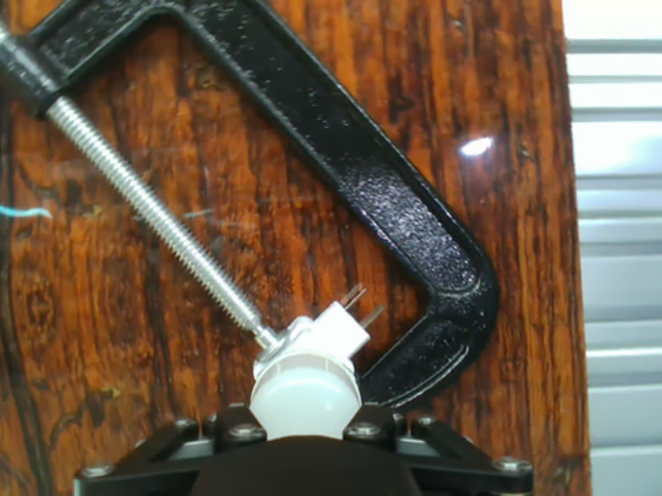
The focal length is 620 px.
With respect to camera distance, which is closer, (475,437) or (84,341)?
(84,341)

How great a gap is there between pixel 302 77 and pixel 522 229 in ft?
0.512

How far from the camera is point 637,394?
0.388 metres

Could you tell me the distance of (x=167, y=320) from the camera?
355 mm

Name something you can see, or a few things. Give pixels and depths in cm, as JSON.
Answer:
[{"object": "small white socket stub", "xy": [331, 332], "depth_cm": 34.9}, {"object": "black C-clamp", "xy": [422, 233], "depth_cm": 35.5}, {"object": "light bulb", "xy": [305, 393], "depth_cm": 22.8}, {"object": "screw rod", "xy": [133, 193], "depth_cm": 32.6}]

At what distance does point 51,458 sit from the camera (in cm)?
35.3

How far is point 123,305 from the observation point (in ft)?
1.155

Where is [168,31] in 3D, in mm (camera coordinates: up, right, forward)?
(121, -90, 345)

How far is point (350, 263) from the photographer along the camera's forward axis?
0.364 metres

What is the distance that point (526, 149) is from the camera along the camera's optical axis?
1.215 feet

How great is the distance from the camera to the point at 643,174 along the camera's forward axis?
380 mm

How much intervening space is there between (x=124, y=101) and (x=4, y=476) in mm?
222

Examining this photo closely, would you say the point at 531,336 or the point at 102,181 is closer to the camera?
the point at 102,181

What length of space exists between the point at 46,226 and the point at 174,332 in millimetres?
92

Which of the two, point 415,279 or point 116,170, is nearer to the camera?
point 116,170

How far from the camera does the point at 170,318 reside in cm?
35.5

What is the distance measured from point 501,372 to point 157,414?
0.667 feet

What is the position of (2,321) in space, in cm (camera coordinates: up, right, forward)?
(-4.1, -18.4, 34.6)
